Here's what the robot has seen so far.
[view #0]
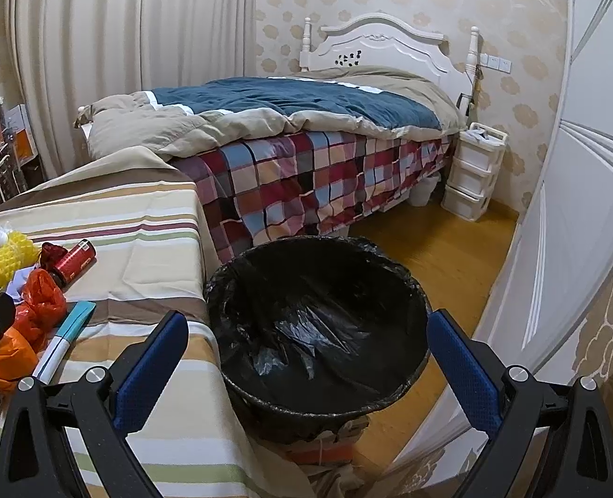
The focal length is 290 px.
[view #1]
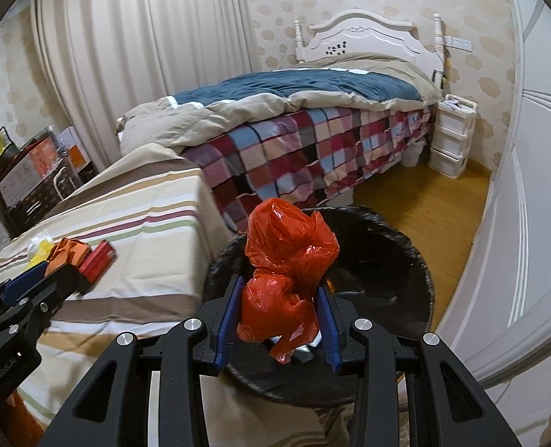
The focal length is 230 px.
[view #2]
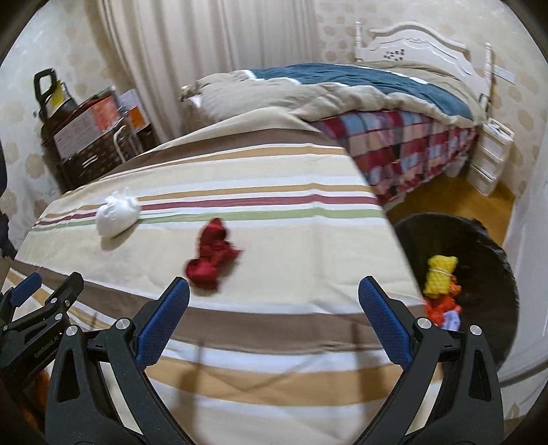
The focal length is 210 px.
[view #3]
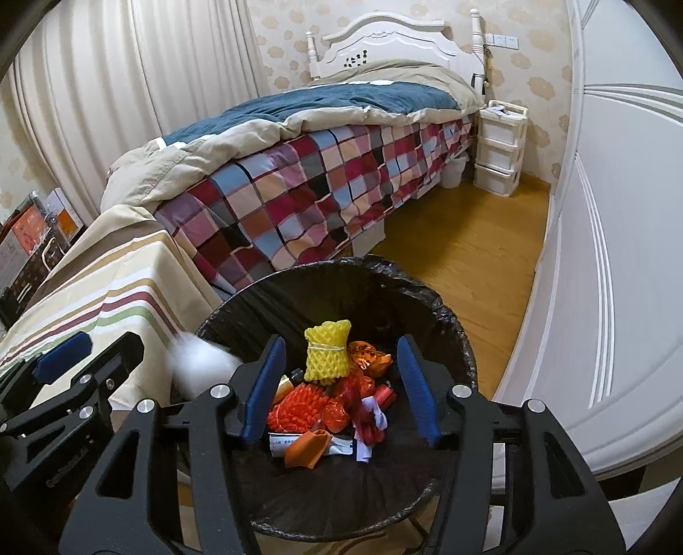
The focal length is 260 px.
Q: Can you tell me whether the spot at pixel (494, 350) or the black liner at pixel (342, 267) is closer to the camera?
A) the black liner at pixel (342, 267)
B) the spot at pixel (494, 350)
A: A) the black liner at pixel (342, 267)
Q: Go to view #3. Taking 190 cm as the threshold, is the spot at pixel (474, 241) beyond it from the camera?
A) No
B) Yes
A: A) No
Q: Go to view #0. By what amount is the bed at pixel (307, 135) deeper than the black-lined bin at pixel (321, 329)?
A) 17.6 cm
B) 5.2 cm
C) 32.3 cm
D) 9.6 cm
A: C) 32.3 cm
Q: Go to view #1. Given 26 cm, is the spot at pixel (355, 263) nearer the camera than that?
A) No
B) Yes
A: A) No
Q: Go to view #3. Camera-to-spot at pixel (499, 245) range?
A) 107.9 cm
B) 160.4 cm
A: A) 107.9 cm
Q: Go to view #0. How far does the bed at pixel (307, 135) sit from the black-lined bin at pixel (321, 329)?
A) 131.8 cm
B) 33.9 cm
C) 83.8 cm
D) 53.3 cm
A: D) 53.3 cm
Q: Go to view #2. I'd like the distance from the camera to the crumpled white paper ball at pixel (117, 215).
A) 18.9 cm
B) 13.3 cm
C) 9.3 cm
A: A) 18.9 cm
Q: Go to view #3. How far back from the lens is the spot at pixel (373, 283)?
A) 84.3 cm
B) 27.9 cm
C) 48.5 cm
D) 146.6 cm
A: B) 27.9 cm
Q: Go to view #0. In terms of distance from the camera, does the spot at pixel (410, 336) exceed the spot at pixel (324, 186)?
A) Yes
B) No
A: B) No
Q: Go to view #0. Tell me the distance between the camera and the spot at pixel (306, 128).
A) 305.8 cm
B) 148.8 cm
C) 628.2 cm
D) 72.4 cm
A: D) 72.4 cm
